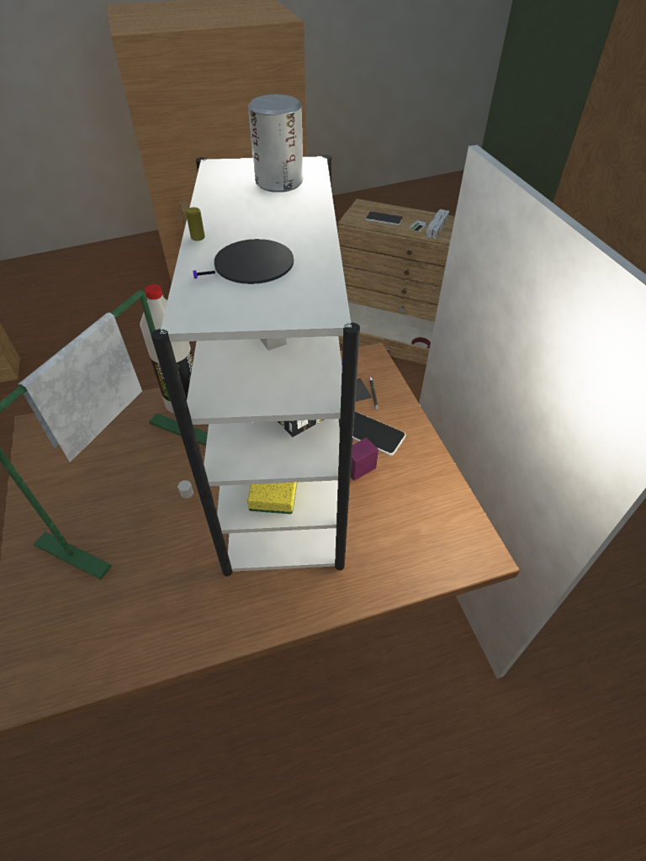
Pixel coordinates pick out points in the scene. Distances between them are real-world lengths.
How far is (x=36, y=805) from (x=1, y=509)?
1000 millimetres

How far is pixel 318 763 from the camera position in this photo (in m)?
1.416

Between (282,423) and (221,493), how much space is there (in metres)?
0.184

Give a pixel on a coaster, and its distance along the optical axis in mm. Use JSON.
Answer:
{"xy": [253, 261], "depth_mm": 657}

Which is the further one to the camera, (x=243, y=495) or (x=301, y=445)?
(x=243, y=495)

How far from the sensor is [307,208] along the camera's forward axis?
2.486 feet

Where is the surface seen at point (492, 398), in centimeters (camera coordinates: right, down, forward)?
(39.5, -7.3, 123.4)

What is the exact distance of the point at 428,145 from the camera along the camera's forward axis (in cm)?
368.8

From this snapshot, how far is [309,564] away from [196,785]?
2.801 ft

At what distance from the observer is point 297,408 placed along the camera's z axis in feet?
2.228

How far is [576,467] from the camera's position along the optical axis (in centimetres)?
99.7

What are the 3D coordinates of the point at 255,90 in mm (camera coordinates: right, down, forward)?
(-292, -1466, 2284)

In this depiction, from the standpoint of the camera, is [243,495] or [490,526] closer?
[243,495]

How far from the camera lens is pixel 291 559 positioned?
97.7cm

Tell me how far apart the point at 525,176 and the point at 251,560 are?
3.572 m

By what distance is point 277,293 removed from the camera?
2.024 feet

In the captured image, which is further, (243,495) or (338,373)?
(243,495)

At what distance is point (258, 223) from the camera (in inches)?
28.73
